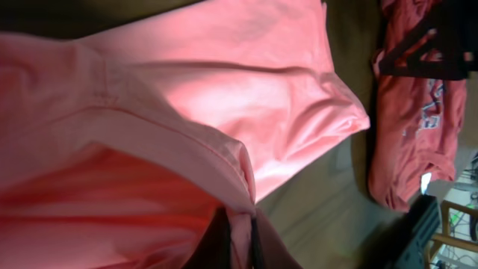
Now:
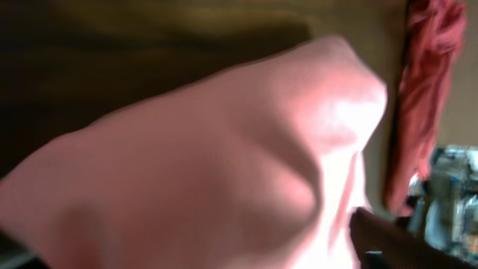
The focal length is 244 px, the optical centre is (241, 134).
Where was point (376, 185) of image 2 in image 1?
[354, 169]
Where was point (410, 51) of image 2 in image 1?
[387, 33]
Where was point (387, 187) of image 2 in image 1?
[370, 172]
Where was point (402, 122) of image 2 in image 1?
[380, 104]
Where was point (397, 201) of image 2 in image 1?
[382, 188]
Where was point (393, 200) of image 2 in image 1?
[378, 187]
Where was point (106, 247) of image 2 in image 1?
on the gripper
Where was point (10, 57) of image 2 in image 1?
out of view
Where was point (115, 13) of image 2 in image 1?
out of view
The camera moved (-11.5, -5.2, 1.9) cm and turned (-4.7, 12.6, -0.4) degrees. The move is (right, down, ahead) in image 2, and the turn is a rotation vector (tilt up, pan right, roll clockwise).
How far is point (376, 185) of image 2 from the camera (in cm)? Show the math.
Same point in image 1: (354, 169)
Lens distortion: small
With the camera's turn undone = (354, 169) rotated by (4.7, -12.6, 0.4) degrees = (293, 147)
Disparity in x = 293 - 376 = -83 px
Pixels from centre = 293 - 241 = 52 px
Depth = (focal length * move right - pixels from centre * move ahead) / disparity = (244 * (-11.5) - 52 * 1.9) / (-83) = (-2806 - 98.8) / (-83) = -2904.8 / (-83) = 35.0 cm
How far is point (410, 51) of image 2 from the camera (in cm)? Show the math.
Same point in image 1: (387, 33)
Lens distortion: small
With the camera's turn undone = (387, 33) rotated by (4.7, -12.6, 0.4) degrees = (326, 21)
Disparity in x = 326 - 410 = -84 px
Pixels from centre = 326 - 241 = 85 px
Depth = (focal length * move right - pixels from centre * move ahead) / disparity = (244 * (-11.5) - 85 * 1.9) / (-84) = (-2806 - 161.5) / (-84) = -2967.5 / (-84) = 35.3 cm
